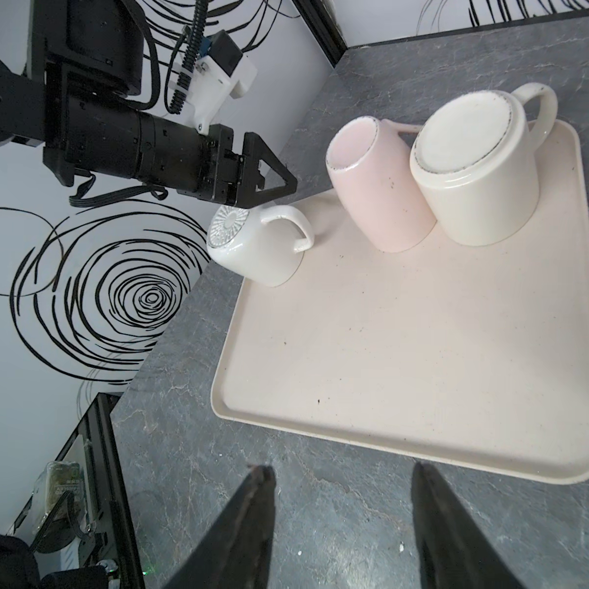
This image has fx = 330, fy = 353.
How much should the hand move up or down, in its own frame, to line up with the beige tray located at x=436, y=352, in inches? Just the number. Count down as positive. 3.0
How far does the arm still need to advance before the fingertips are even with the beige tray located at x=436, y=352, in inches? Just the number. 6.2
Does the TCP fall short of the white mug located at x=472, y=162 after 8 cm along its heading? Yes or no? yes
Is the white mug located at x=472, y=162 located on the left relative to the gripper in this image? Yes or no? no
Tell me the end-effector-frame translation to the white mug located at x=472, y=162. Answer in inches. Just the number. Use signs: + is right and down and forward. (3.6, -2.4, 6.8)
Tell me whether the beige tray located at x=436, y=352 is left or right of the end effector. right
